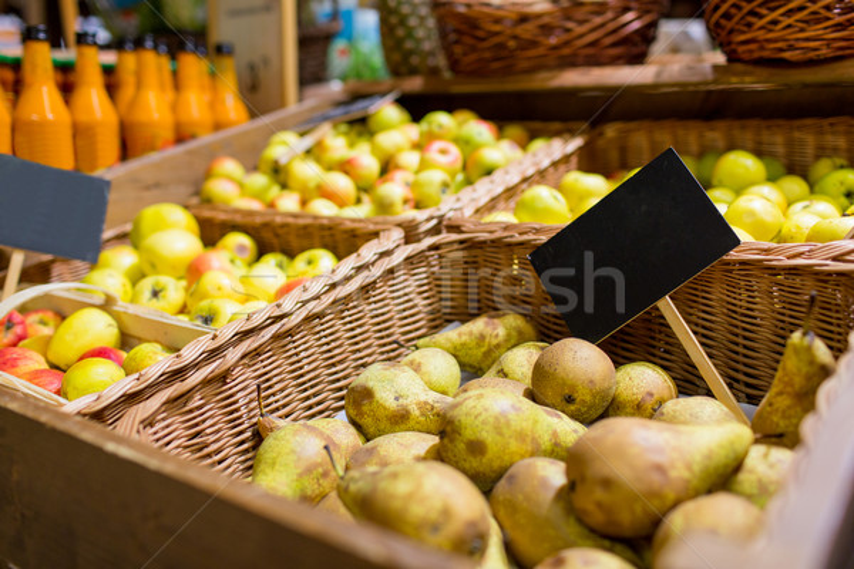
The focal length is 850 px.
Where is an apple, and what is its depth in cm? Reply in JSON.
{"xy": [161, 221], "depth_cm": 103.3}
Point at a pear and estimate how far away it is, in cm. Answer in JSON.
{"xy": [648, 470], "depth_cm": 55.1}
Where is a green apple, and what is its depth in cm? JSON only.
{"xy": [81, 336], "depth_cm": 82.8}
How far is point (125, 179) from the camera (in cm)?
109.7
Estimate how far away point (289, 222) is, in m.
0.988
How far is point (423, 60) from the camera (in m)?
1.318
